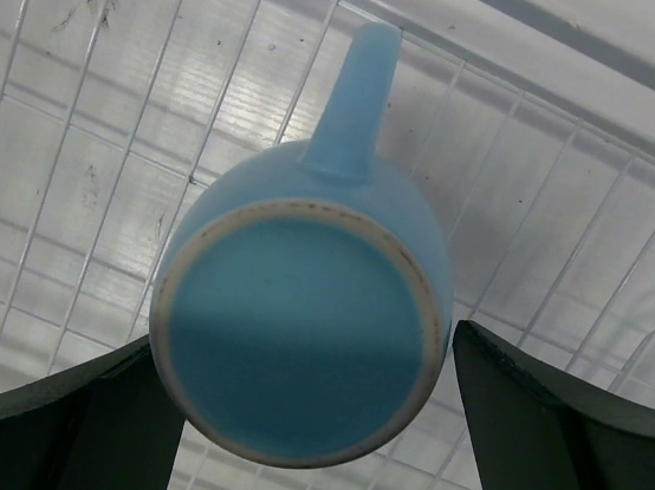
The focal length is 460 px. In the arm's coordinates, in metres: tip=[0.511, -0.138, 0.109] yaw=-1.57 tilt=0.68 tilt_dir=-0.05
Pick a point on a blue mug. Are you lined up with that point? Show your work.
Blue mug: at (294, 330)
Spot straight below the gripper: (327, 328)
Gap right in the picture ≈ -0.006 m
Gap up in the picture ≈ 0.018 m
Picture right, in the arm's axes = (cos(yaw), sin(yaw)) = (cos(-1.57), sin(-1.57)) = (0.001, -1.000)
Picture up, in the arm's axes = (-sin(yaw), cos(yaw)) = (1.000, 0.001)
Move = gap right × picture right + gap up × picture up = -0.006 × (0.001, -1.000) + 0.018 × (1.000, 0.001) = (0.018, 0.006) m
Goal = tip + move = (0.511, -0.138) + (0.018, 0.006) = (0.529, -0.132) m
Distance to move = √(0.018² + 0.006²) = 0.019 m
Lined up (within 0.02 m)? 0.019 < 0.02, so yes
